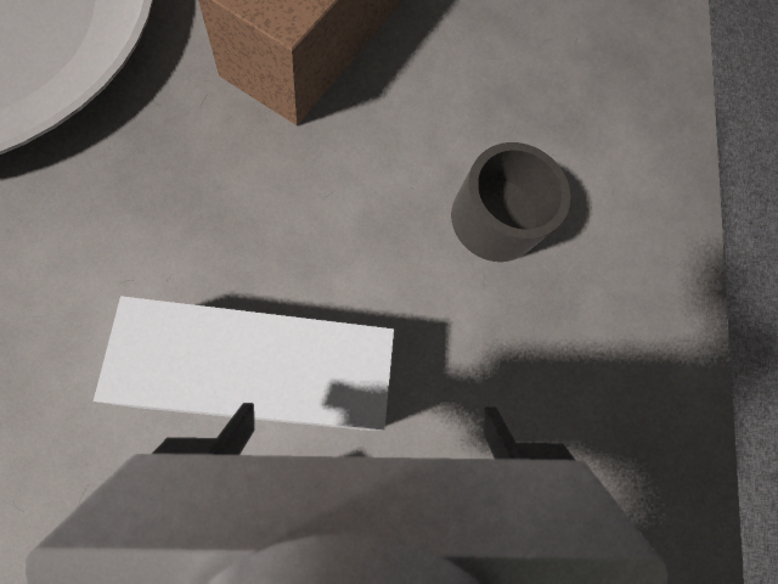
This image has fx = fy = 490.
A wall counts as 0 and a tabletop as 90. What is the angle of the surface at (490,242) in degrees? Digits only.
1
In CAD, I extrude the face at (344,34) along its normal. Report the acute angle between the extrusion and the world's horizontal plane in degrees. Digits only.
0
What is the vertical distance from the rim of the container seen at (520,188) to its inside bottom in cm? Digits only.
3.0
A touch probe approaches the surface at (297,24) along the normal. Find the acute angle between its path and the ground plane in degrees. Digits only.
90
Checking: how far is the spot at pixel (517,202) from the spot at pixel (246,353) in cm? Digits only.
17.5
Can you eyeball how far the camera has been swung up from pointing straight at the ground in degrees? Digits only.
18
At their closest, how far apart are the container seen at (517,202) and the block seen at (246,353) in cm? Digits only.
7.5
